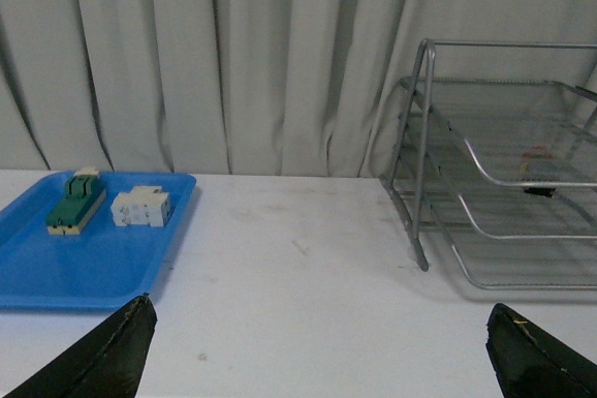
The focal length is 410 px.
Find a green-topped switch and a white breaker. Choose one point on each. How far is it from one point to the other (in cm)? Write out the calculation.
Green-topped switch: pixel (75, 205), depth: about 60.9 cm
White breaker: pixel (140, 207), depth: about 60.0 cm
Difference in the image plane: about 10.0 cm
Depth difference = 60.9 - 60.0 = 0.9 cm
Straight-line distance = sqrt(difference in the image plane^2 + depth difference^2) = sqrt(10.0^2 + 0.9^2) = 10.0 cm
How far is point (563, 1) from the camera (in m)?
0.593
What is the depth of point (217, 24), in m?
0.625
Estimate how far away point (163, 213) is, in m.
0.610
